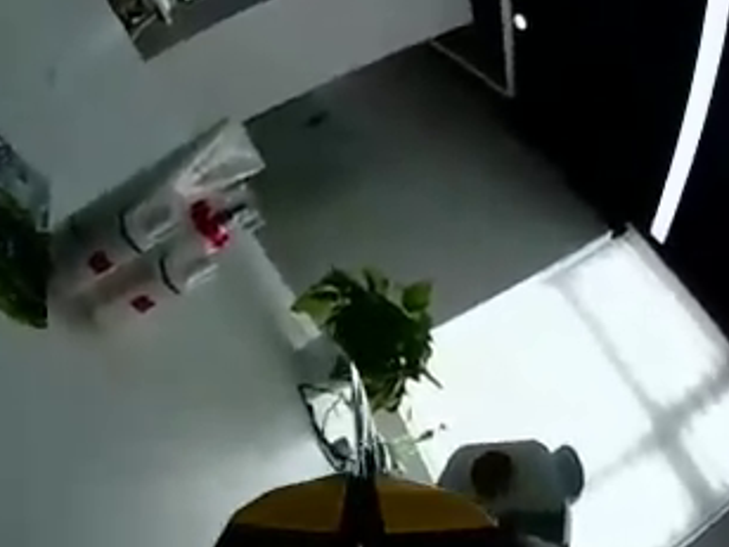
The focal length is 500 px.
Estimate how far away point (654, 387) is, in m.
2.204
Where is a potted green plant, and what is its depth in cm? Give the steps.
Position in the image: (377, 320)
Edge pixels: (342, 270), (428, 380)
Size in the image = sqrt((428 - 342)^2 + (380 - 270)^2) = 140 px
Physical size ≈ 34.3 cm
Distance from the camera = focal length * physical size / size in the image = 500 * 34.3 / 140 = 122.5 cm
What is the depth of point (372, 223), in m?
3.039
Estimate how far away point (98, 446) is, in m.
0.284
